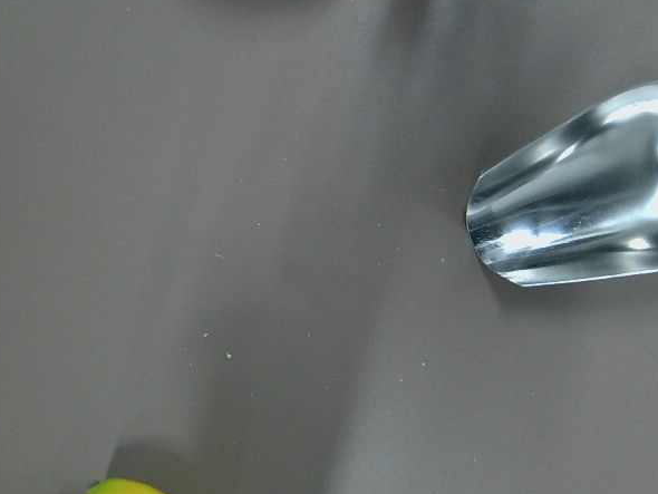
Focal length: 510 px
* **the spot at pixel x=437, y=423 distance from lens:** 12.3 inches
* **viewer distance to the spot at pixel x=281, y=386:** 12.6 inches
* **camera range to the spot at pixel x=258, y=430:** 12.6 inches
* **estimated depth of the spot at pixel x=39, y=218:** 13.3 inches
* **camera-to-spot at pixel x=538, y=322 distance:** 12.3 inches
* **viewer distance to the spot at pixel x=656, y=371:** 12.1 inches
* **estimated depth of the spot at pixel x=514, y=207:** 11.9 inches
